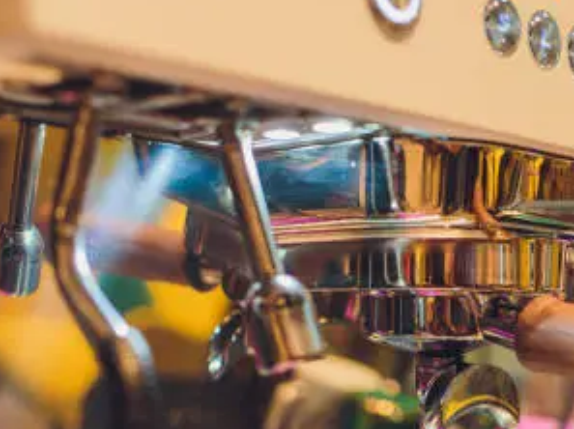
Estimate depth: the chrome tube @ (20, 223). Report lengths in cm. 77.7 centimeters
